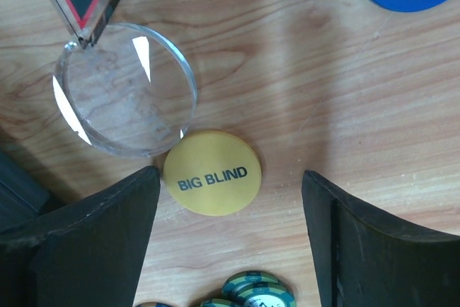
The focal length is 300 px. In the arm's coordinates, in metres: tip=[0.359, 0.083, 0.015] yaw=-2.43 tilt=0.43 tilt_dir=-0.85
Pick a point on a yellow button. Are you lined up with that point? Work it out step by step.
Yellow button: pixel (211, 169)
Spot straight below the gripper: (229, 173)
Offset right in the image ≈ -0.008 m
Offset up in the image ≈ 0.004 m
Image right, in the arm's axes = (cos(yaw), sin(yaw)) = (cos(-2.43), sin(-2.43)) = (-0.757, -0.653)
Image up, in the arm's axes = (-sin(yaw), cos(yaw)) = (0.653, -0.757)
Move = offset right · image right + offset up · image up = -0.008 · (-0.757, -0.653) + 0.004 · (0.653, -0.757) = (0.009, 0.002) m
New position = tip + move = (0.359, 0.083) + (0.009, 0.002) = (0.368, 0.085) m
Length of the move = √(0.009² + 0.002²) = 0.009 m
Lined up (within 0.02 m)? 0.009 < 0.02, so yes
